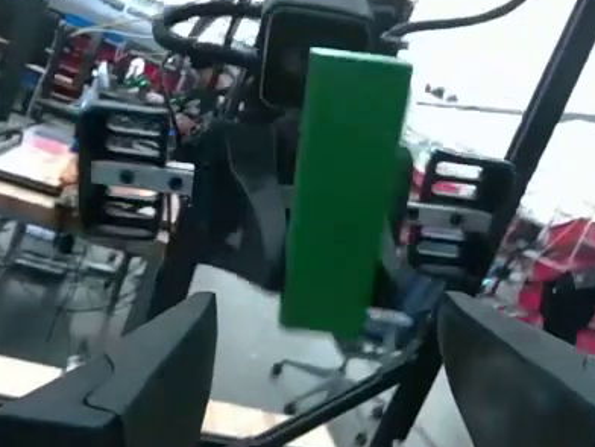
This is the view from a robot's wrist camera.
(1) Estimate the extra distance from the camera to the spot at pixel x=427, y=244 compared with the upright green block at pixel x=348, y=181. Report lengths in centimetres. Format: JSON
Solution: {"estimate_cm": 10.0}
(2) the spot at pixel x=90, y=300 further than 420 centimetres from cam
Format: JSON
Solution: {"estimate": false}
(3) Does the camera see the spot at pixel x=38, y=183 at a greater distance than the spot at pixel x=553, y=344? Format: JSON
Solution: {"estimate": true}
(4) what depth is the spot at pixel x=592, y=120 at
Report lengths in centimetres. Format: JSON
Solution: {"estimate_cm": 397.8}
